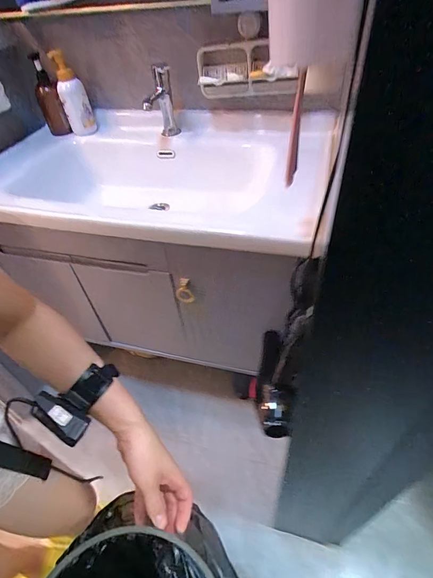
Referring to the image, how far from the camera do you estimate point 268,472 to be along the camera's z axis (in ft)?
3.295

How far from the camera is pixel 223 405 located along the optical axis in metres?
1.150

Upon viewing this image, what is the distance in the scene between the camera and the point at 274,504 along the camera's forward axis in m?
0.957

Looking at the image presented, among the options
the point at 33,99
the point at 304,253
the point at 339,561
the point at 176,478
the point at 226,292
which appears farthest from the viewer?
the point at 33,99

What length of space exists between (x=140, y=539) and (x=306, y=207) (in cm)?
89.9

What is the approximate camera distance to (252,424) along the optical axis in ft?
3.602

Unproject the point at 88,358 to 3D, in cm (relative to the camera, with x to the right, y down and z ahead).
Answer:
(-16.3, 8.9, 42.6)

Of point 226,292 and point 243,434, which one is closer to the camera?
point 226,292

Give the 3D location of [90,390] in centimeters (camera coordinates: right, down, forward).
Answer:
(-15.7, 12.6, 41.5)

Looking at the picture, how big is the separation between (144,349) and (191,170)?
0.570 m

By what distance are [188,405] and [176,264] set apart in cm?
63.6

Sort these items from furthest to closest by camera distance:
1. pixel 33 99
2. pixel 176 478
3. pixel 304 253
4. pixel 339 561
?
pixel 33 99 > pixel 339 561 > pixel 304 253 > pixel 176 478

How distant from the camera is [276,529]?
0.920m

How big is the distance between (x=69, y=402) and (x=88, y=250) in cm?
46.1

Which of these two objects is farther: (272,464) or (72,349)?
(272,464)

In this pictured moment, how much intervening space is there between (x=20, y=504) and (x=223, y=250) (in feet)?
1.736

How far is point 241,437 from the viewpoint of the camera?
1084 mm

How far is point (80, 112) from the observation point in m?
0.989

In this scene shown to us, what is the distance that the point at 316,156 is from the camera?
0.927m

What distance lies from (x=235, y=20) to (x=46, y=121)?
2.102ft

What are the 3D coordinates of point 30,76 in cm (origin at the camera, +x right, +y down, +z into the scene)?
(-53.5, -61.0, 95.8)

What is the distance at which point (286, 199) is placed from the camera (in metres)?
1.002
